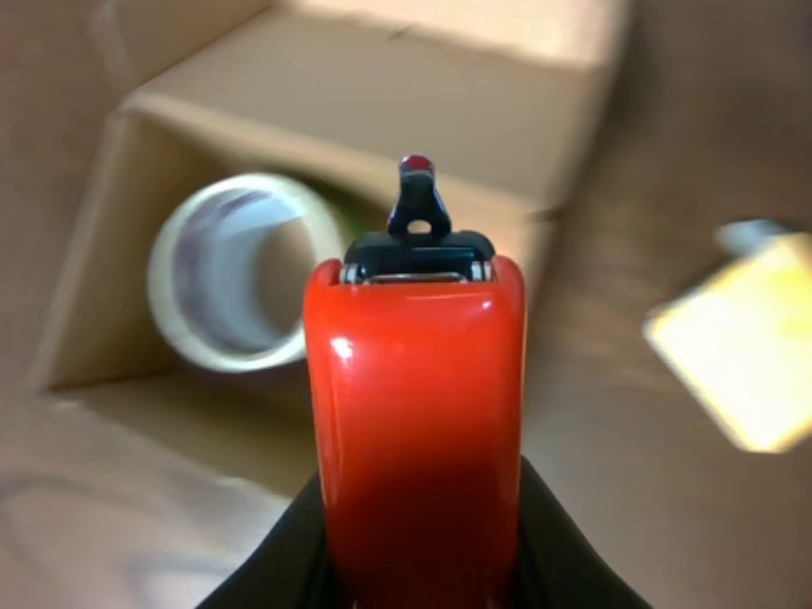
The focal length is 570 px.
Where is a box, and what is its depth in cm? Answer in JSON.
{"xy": [337, 107], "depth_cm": 25.7}
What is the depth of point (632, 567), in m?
0.297
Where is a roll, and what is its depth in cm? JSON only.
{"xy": [232, 274], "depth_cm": 31.0}
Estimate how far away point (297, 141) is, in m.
0.234
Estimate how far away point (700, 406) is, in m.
0.296
